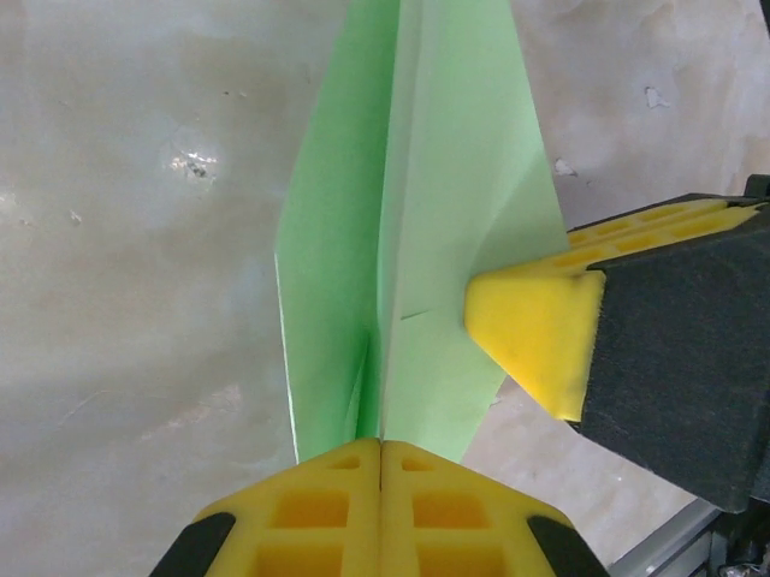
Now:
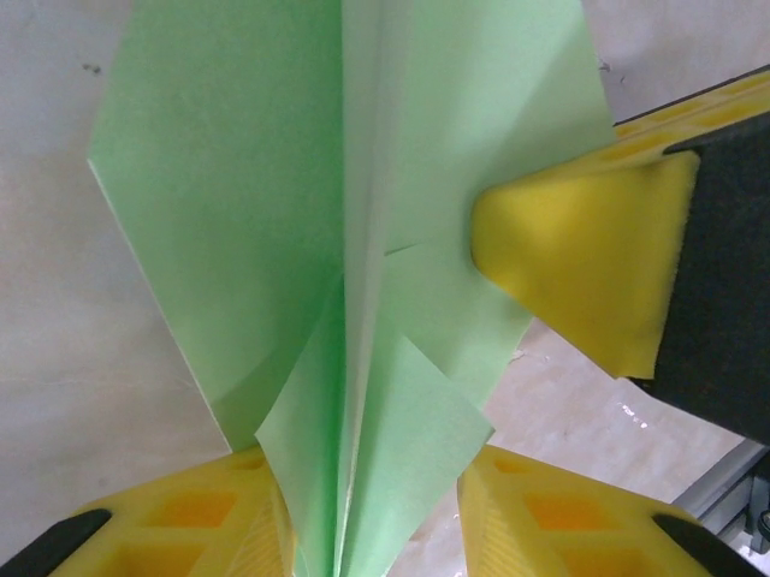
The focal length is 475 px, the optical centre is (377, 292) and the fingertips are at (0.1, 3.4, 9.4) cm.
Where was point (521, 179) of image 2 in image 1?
[499, 271]
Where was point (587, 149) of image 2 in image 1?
[547, 252]
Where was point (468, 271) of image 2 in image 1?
[461, 333]
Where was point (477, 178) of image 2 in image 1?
[468, 265]
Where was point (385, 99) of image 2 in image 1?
[403, 206]
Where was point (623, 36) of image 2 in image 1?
[589, 150]
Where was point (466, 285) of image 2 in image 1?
[460, 344]
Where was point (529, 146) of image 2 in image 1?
[506, 243]
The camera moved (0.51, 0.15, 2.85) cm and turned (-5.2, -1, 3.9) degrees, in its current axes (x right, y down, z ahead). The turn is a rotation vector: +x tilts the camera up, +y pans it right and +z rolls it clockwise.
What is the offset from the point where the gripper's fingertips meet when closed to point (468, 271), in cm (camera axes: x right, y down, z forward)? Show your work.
In image 1: (461, 333)
Lens distortion: small, but the point shifts too little to triangulate reliably
Depth by eye ~ 8.9 cm
Right of the camera = (x - centre x) * depth / focal length = (468 - 377) * 8.9 / 475 = 1.7 cm
Down from the camera = (y - centre y) * depth / focal length = (271 - 292) * 8.9 / 475 = -0.4 cm
Offset = (right, down, depth) - fingertips = (1.7, -0.4, 8.9) - (0.1, 3.4, 9.4) = (1.6, -3.8, -0.5) cm
Between the fingers? no
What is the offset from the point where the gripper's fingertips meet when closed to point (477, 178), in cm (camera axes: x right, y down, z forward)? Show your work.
In image 1: (468, 265)
Lens distortion: small
With the camera's turn undone = (468, 265) rotated by (5.2, 1, -3.9) degrees = (474, 215)
Disparity in y = 215 - 178 = 37 px
Pixels from centre = 215 - 292 = -77 px
Depth = (focal length * move down - pixels from centre * move ahead) / disparity = (475 * 0.15 - (-77) * 2.85) / 37 = (71.25 - (-219.45)) / 37 = 290.7 / 37 = 7.9 cm
Right of the camera = (x - centre x) * depth / focal length = (477 - 377) * 7.9 / 475 = 1.7 cm
Down from the camera = (y - centre y) * depth / focal length = (178 - 292) * 7.9 / 475 = -1.9 cm
Offset = (right, down, depth) - fingertips = (1.7, -1.9, 7.9) - (0.1, 3.4, 9.4) = (1.6, -5.3, -1.5) cm
Between the fingers? no
